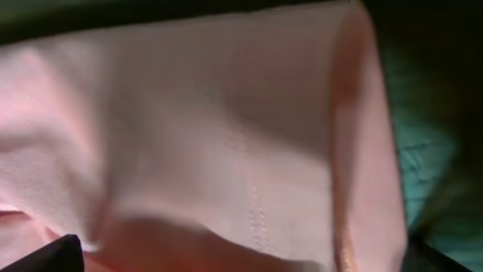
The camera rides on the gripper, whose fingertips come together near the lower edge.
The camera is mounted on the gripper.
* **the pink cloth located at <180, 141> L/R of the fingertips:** left
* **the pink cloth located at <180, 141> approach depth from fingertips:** 8 millimeters
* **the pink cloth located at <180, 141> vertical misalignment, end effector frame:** up by 33 millimeters
